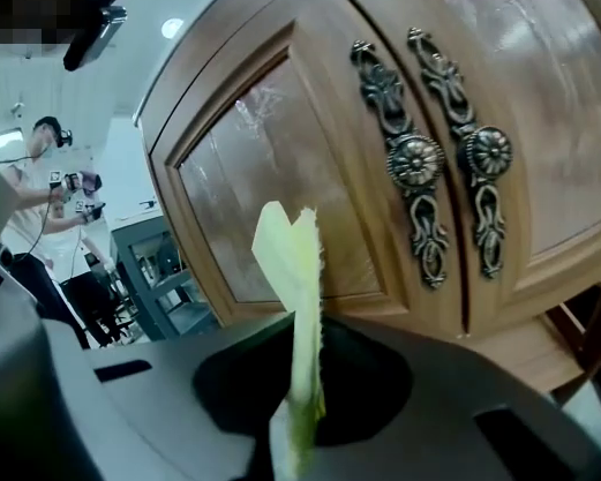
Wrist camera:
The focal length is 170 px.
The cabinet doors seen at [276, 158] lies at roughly 0.11 metres from the camera.
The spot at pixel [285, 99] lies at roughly 0.09 metres from the camera.
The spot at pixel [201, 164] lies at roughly 0.14 metres from the camera.
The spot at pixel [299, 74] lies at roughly 0.08 metres from the camera.
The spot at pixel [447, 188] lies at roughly 0.06 metres from the camera.
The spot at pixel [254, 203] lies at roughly 0.13 metres from the camera.
